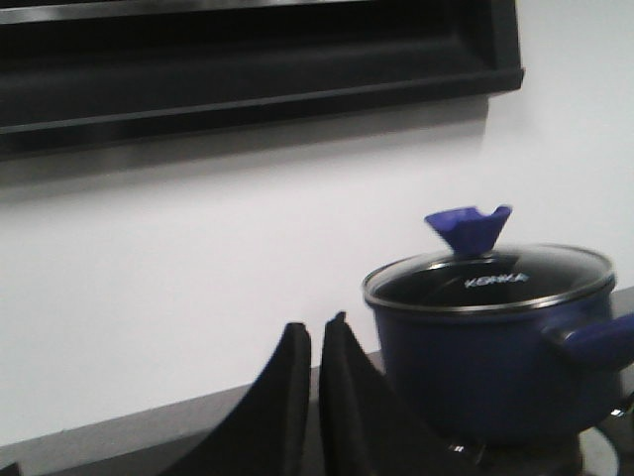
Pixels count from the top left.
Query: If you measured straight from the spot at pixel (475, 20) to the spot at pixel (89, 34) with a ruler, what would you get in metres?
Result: 0.431
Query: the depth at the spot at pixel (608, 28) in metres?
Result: 0.672
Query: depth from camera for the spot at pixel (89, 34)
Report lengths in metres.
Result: 0.487
